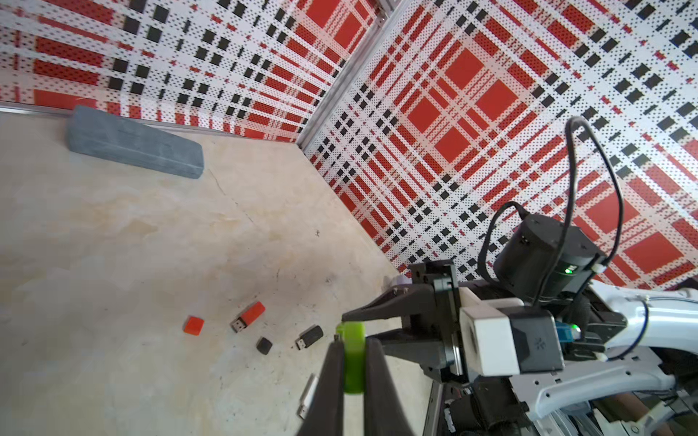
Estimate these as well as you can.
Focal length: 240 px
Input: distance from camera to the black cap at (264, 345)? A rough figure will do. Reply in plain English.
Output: The camera is 13 inches from the black cap at (264, 345).
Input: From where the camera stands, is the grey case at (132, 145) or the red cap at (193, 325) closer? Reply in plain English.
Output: Pretty sure it's the red cap.
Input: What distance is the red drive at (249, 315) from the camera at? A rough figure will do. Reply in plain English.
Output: 14 inches or so.
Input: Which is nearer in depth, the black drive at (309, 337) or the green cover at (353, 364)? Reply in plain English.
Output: The green cover is closest.
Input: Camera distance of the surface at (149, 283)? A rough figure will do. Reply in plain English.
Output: I'd estimate 12 inches.
